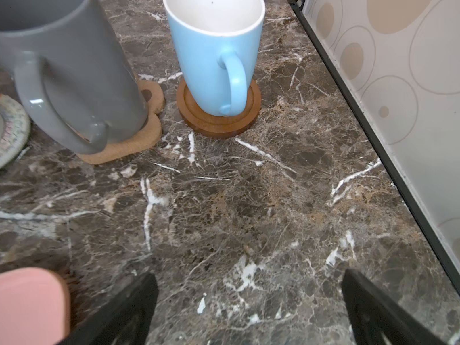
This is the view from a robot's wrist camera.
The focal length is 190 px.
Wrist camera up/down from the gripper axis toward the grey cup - Up
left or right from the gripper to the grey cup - Left
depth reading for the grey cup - 0.118 meters
